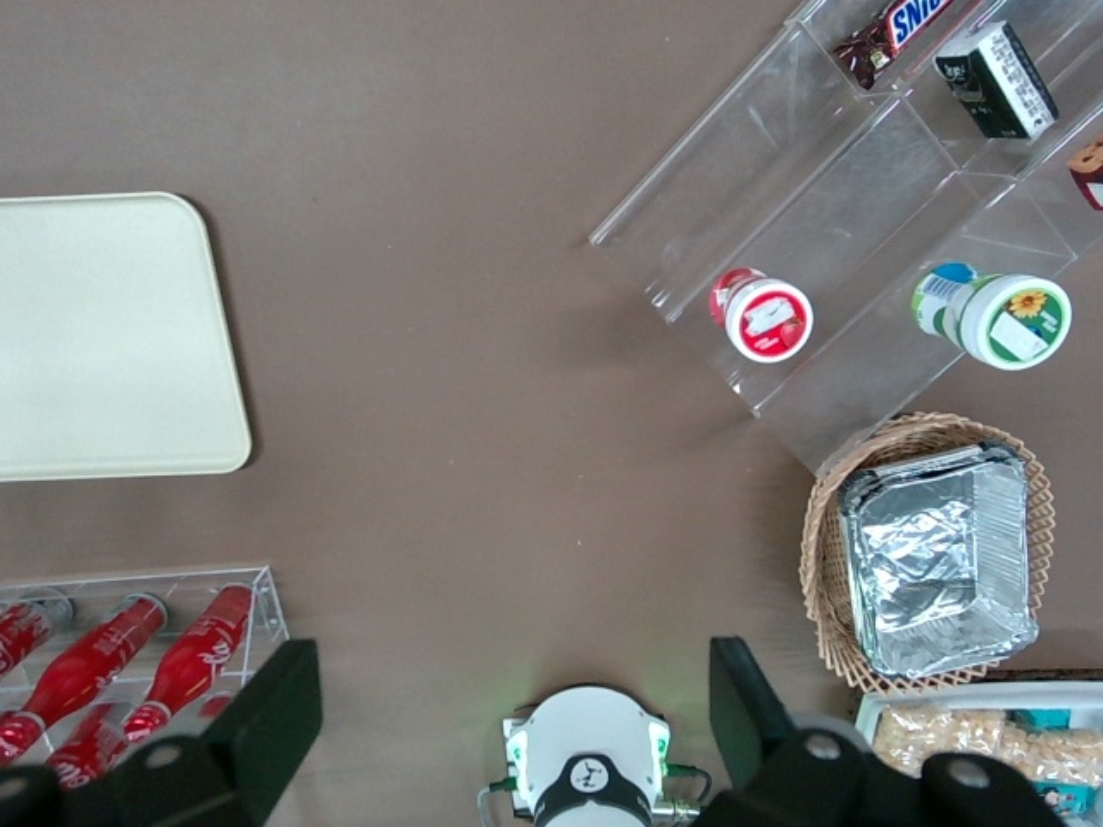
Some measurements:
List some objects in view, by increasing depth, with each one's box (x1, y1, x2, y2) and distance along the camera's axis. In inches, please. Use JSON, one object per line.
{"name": "clear plastic bin", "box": [591, 28, 876, 317], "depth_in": 22.1}
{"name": "clear plastic organizer", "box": [589, 0, 1103, 472], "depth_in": 22.5}
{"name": "foil-wrapped package", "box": [839, 441, 1038, 679], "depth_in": 23.8}
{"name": "wicker basket", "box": [800, 414, 1055, 694], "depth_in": 25.8}

